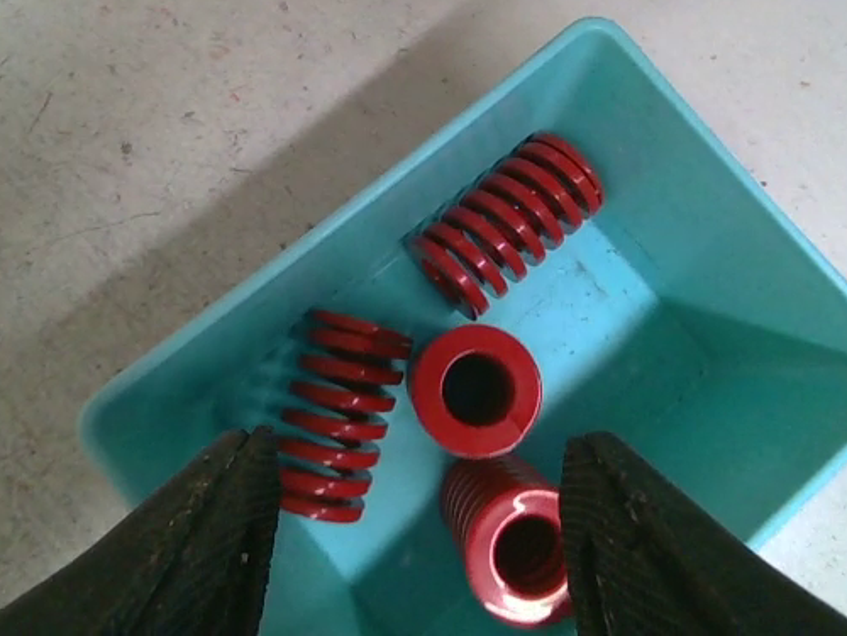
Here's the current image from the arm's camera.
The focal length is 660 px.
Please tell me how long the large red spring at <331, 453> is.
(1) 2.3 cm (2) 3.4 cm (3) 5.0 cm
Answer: (3)
